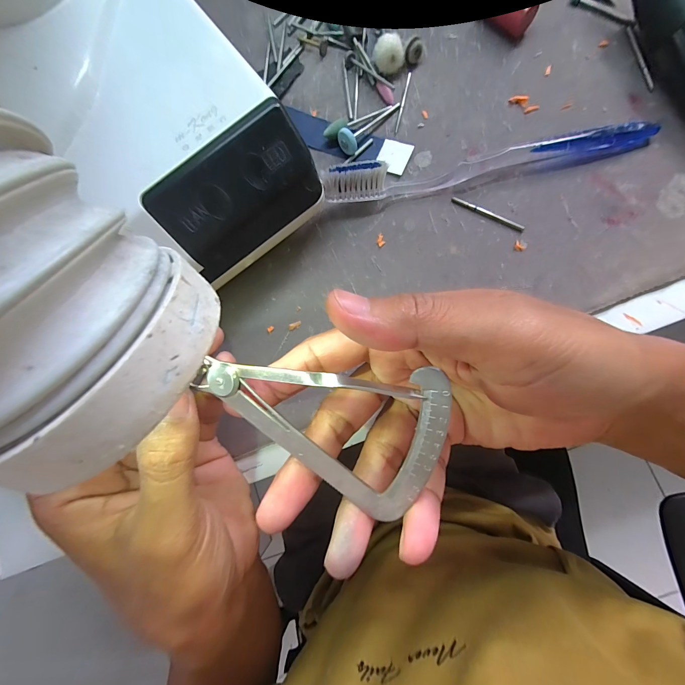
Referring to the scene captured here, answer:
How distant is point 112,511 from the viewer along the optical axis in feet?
0.405

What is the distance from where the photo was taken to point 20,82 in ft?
0.418

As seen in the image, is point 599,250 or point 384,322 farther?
point 599,250

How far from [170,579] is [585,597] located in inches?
11.55

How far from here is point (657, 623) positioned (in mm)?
210

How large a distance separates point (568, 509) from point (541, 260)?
521 millimetres

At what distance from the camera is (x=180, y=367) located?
2.59 inches

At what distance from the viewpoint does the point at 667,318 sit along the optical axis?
0.173 meters

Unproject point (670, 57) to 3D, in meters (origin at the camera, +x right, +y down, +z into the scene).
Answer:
(0.180, -0.157, 0.174)

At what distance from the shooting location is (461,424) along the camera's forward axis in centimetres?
14.4

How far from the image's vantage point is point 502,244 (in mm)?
183

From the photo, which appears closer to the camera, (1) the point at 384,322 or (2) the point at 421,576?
(1) the point at 384,322

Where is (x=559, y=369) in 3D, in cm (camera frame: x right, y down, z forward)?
(6.2, 0.8, 9.1)

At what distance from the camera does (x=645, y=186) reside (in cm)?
17.9

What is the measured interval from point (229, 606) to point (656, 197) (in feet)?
1.010

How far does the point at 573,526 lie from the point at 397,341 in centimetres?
61.1

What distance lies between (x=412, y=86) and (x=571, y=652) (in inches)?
13.52

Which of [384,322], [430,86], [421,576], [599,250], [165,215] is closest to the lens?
[384,322]

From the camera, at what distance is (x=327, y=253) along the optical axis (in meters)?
0.193

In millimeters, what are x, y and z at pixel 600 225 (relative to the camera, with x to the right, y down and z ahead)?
(146, -67, 179)

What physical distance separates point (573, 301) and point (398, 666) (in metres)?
0.257

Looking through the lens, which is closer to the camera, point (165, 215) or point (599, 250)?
point (165, 215)

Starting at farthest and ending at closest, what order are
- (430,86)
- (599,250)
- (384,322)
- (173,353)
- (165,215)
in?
(430,86) → (599,250) → (165,215) → (384,322) → (173,353)
